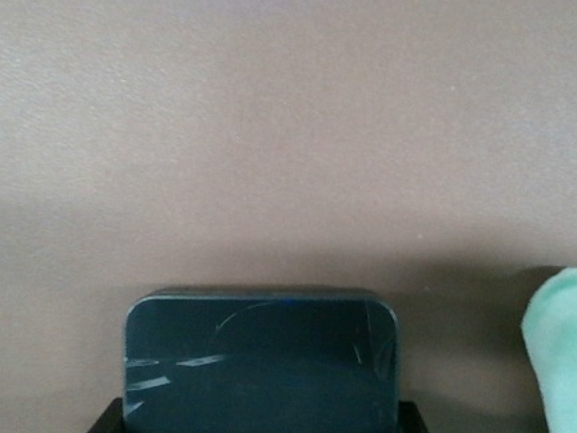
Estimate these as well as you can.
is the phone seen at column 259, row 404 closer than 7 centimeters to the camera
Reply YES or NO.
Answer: NO
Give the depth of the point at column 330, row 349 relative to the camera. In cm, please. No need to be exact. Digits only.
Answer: 14
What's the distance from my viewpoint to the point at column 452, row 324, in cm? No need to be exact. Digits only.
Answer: 16
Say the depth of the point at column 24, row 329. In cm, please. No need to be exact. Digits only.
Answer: 16
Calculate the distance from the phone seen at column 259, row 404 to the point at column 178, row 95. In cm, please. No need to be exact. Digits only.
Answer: 9
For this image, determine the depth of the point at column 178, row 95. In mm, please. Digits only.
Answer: 157
